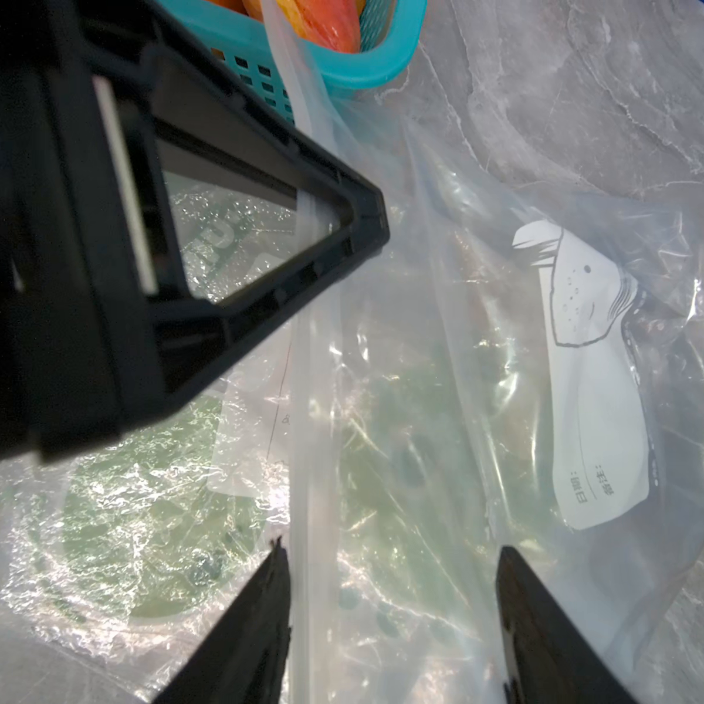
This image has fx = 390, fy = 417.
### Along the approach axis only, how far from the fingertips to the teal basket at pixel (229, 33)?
126 millimetres

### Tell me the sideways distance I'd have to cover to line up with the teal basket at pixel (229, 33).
67 millimetres left

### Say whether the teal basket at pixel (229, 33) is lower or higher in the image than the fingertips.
Higher

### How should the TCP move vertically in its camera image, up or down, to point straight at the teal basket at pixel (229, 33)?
Up

